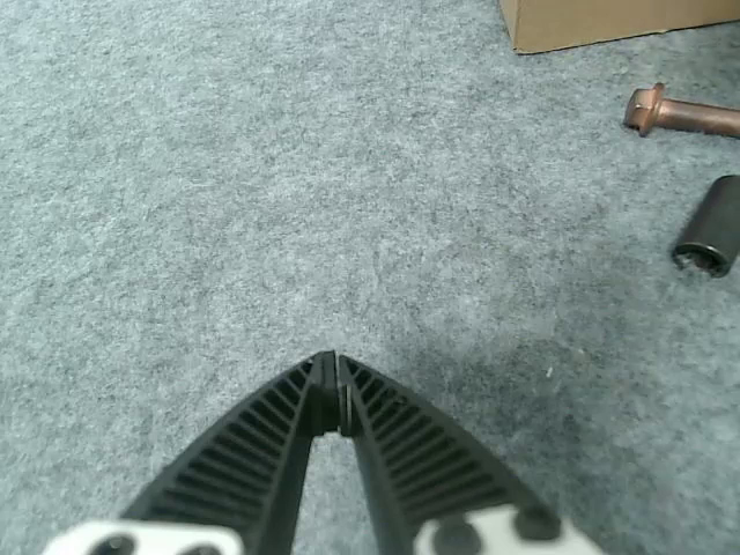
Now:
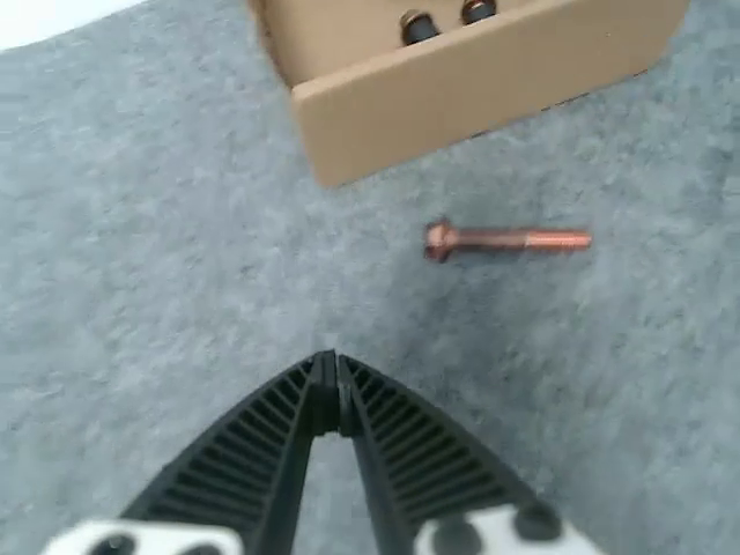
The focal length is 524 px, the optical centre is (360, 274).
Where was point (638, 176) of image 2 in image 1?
out of view
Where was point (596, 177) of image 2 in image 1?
out of view
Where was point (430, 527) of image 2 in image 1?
on the gripper
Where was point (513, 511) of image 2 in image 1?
on the gripper
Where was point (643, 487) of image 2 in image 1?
out of view
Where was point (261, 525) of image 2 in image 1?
on the gripper
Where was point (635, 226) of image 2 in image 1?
out of view
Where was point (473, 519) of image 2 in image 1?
on the gripper
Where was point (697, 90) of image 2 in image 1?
out of view
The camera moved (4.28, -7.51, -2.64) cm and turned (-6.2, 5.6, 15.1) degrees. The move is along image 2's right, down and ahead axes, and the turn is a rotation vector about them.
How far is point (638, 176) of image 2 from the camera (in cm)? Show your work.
In image 1: out of view, so can't triangulate
Estimated depth ≈ 21.0 cm
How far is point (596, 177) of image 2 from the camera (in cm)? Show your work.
In image 1: out of view, so can't triangulate
Estimated depth ≈ 21.0 cm
